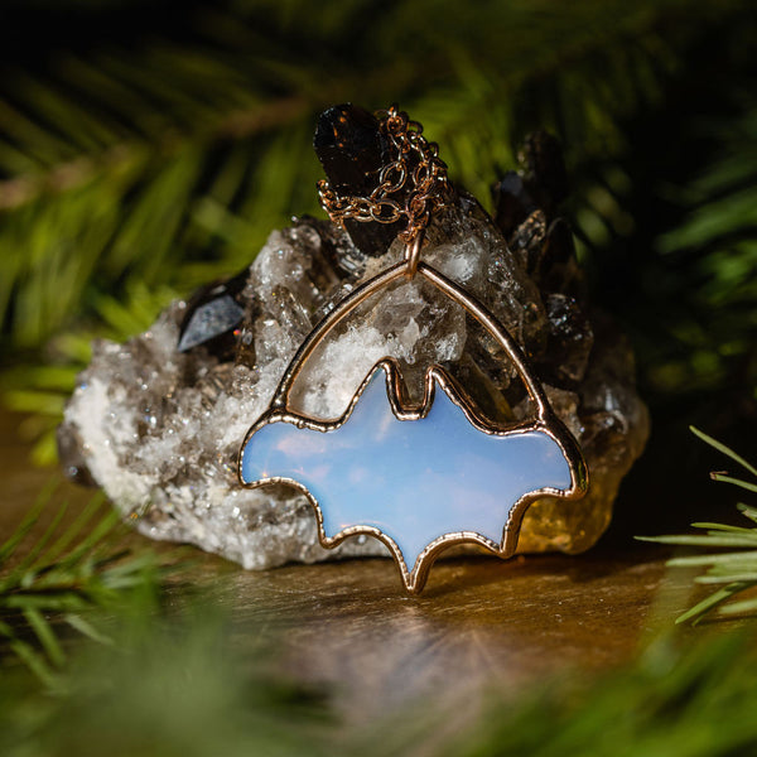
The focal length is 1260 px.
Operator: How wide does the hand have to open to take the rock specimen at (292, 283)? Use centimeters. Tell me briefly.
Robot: The rock specimen at (292, 283) is approximately 8.1 cm in width.
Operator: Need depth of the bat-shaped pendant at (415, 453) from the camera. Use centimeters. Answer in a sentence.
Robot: The picture puts the bat-shaped pendant at (415, 453) at a depth of 17.2 cm.
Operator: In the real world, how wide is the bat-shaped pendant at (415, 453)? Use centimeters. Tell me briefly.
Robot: The bat-shaped pendant at (415, 453) has a width of 4.6 cm.
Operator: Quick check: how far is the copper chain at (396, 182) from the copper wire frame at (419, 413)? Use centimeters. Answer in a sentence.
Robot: The distance from the copper chain at (396, 182) to the copper wire frame at (419, 413) is 3.3 cm.
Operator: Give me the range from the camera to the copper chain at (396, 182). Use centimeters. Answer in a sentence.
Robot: The camera depth at the copper chain at (396, 182) is 17.8 cm.
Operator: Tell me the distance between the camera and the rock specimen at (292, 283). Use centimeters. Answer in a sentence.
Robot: The rock specimen at (292, 283) lies at roughly 18.9 cm from the camera.
